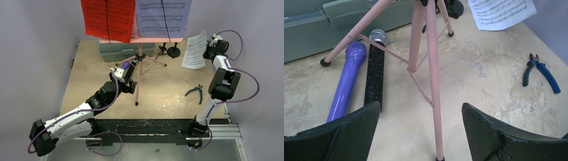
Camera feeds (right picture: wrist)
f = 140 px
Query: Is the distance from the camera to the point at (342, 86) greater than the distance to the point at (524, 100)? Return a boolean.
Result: false
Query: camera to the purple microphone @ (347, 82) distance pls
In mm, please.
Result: 325 mm
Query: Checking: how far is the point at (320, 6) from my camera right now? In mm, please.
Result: 295 mm
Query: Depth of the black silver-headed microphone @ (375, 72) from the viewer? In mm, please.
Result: 347 mm
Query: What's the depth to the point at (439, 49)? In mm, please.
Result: 462 mm
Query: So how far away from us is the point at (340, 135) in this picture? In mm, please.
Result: 81 mm
